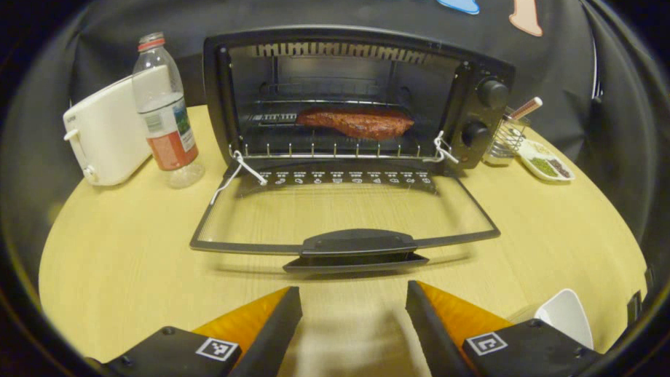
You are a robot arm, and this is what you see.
Please give distance of pixel (381, 276) from pixel (164, 135).
Options: 143 millimeters | 298 millimeters | 69 millimeters | 33 millimeters
Answer: 298 millimeters
Give me the range from the camera to pixel (436, 60).
Options: 327 millimeters | 536 millimeters | 879 millimeters | 200 millimeters
Answer: 200 millimeters
How far from pixel (190, 199) is pixel (467, 144)?
Options: 170 millimeters | 372 millimeters
Answer: 372 millimeters
How far into the scene is pixel (435, 261), counting from the camera?
Options: 436 millimeters | 914 millimeters | 208 millimeters
Answer: 208 millimeters
Give the depth of pixel (467, 144) relative to the camera.
Options: 263 millimeters | 184 millimeters | 537 millimeters | 376 millimeters
Answer: 263 millimeters
Compute the depth of pixel (304, 248) in camera coordinates.
Options: 167 millimeters | 365 millimeters
Answer: 167 millimeters
How far off is pixel (190, 199) from whoever took this picture?
Options: 267 millimeters | 389 millimeters
Answer: 267 millimeters
Give an estimate of the distance between pixel (435, 261) and pixel (304, 248).
Options: 288 millimeters | 134 millimeters
Answer: 134 millimeters
